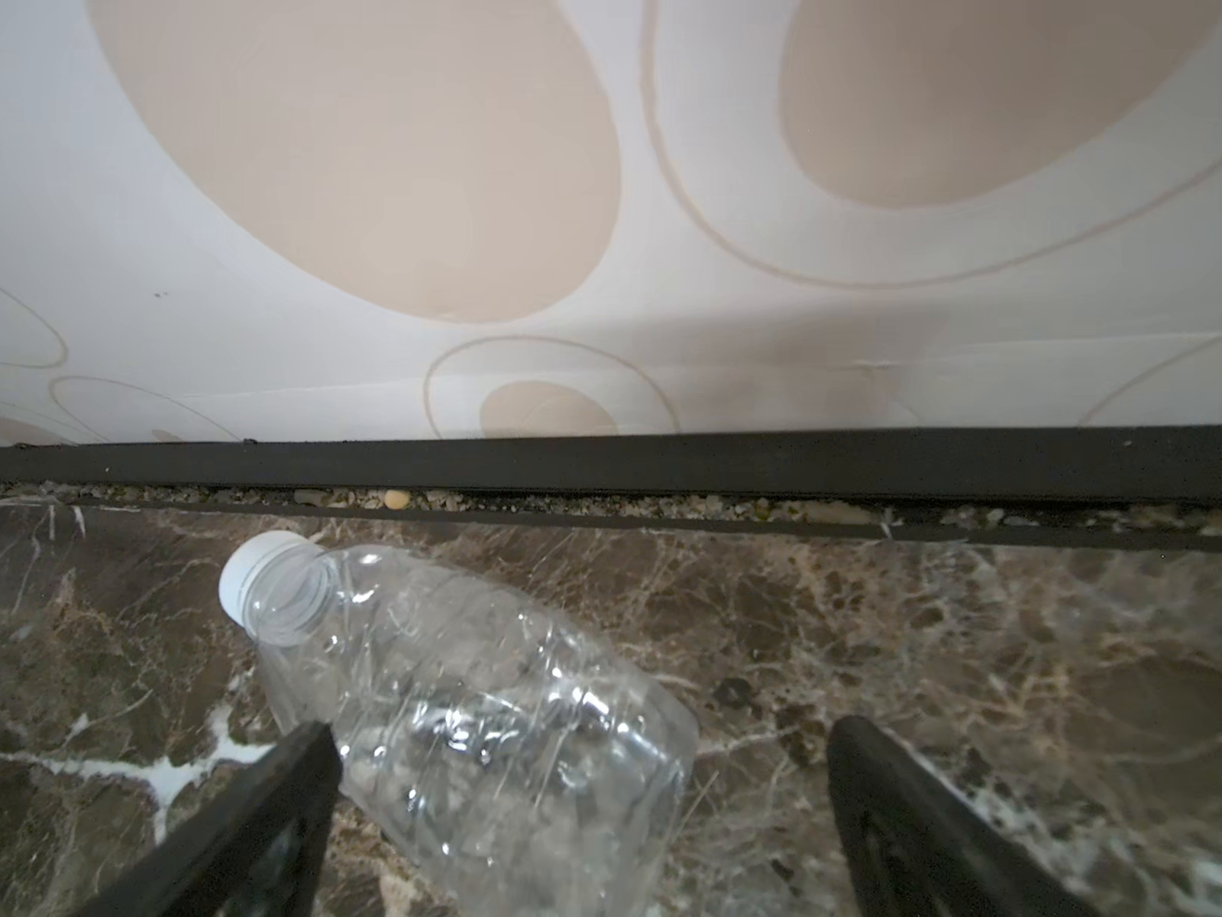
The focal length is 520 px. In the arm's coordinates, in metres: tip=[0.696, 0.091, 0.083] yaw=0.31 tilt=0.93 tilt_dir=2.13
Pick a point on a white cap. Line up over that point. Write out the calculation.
White cap: pixel (264, 545)
Where the gripper would land: (642, 730)
Error right in the image ≈ -0.119 m
Error up in the image ≈ 0.053 m
Image right, in the arm's axes = (cos(yaw), sin(yaw)) = (cos(0.31), sin(0.31)) = (0.952, 0.305)
Image up, in the arm's axes = (-sin(yaw), cos(yaw)) = (-0.305, 0.952)
Move = error right × image right + error up × image up = -0.119 × (0.952, 0.305) + 0.053 × (-0.305, 0.952) = (-0.129, 0.014) m
Goal = tip + move = (0.696, 0.091) + (-0.129, 0.014) = (0.567, 0.105) m
Length of the move = √((-0.129)² + 0.014²) = 0.130 m
Lined up before the move (within 0.02 m)? 0.130 ≥ 0.02, so no
